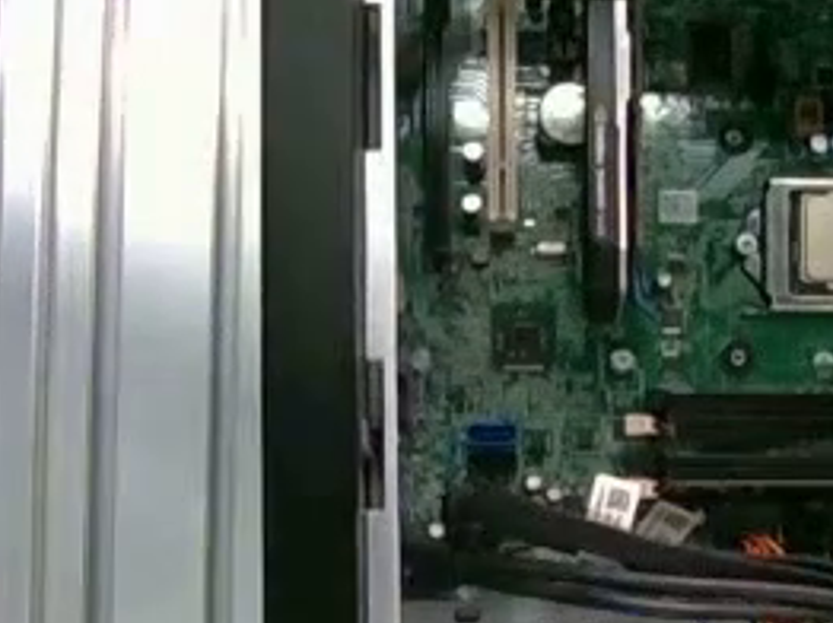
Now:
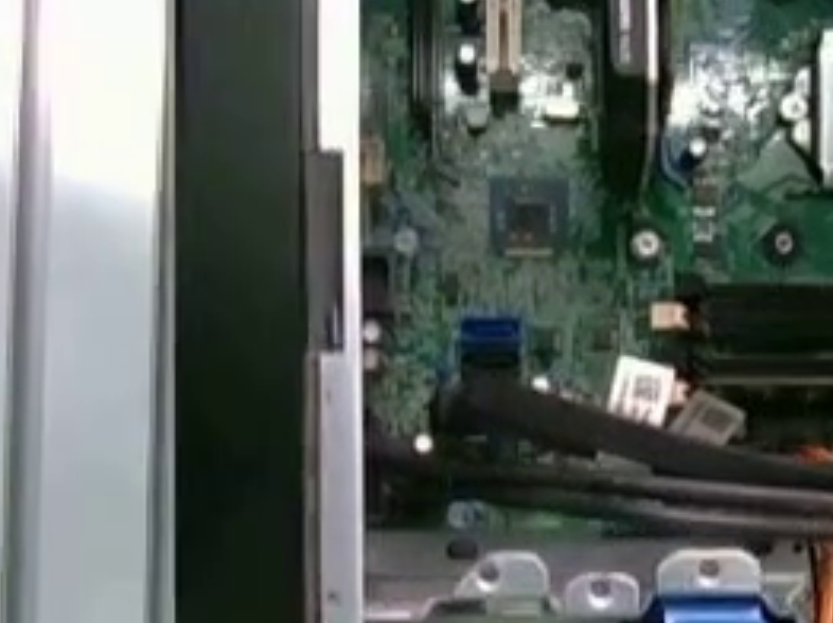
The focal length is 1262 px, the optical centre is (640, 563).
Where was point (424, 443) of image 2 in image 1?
[436, 530]
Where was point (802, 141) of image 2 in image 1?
[754, 271]
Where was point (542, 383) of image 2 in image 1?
[534, 480]
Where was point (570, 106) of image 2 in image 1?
[558, 244]
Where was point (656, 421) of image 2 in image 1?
[626, 525]
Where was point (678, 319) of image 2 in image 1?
[648, 427]
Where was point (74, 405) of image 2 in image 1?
[142, 492]
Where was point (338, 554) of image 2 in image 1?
out of view
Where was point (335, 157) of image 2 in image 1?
[378, 364]
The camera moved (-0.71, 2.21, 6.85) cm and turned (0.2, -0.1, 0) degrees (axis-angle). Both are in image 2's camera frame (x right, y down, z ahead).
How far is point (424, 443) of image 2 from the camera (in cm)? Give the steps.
In image 1: (436, 530)
Lens distortion: small
Corrected for the turn = (436, 530) rotated by (-0.2, 0.1, 0) degrees = (438, 534)
Shift in y = 534 - 443 = 91 px
Pixels from centre = 534 - 563 = -29 px
Depth = (focal length * move down - pixels from centre * move ahead) / shift = (1262 * 2.21 - (-29) * 6.85) / 91 = (2789.02 - (-198.65)) / 91 = 2987.67 / 91 = 32.8 cm
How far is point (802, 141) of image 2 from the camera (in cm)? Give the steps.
In image 1: (754, 271)
Lens distortion: small
Corrected for the turn = (754, 271) rotated by (-0.2, 0.1, 0) degrees = (756, 276)
Shift in y = 276 - 141 = 135 px
Pixels from centre = 276 - 563 = -287 px
Depth = (focal length * move down - pixels from centre * move ahead) / shift = (1262 * 2.21 - (-287) * 6.85) / 135 = (2789.02 - (-1965.95)) / 135 = 4754.97 / 135 = 35.2 cm
